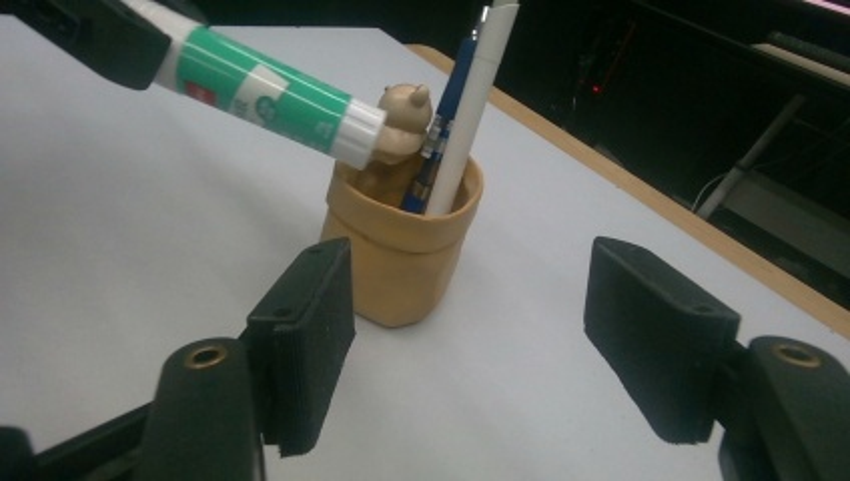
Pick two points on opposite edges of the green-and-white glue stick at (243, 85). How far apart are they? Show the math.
True size ≈ 2.5 cm
Edges: (230, 113), (260, 52)
Size in pixels = √((260 − 230)² + (113 − 52)²) = 68 px
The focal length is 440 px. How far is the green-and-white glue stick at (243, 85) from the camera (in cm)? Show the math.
Depth = focal length × true size / size in pixels = 440 × 2.5 / 68 = 16.2 cm
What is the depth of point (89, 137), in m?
0.28
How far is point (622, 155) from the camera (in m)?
1.90
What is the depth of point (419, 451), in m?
0.18
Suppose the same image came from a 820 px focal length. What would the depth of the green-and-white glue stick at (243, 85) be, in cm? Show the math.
Depth = focal length × true size / size in pixels = 820 × 2.5 / 68 = 30.1 cm
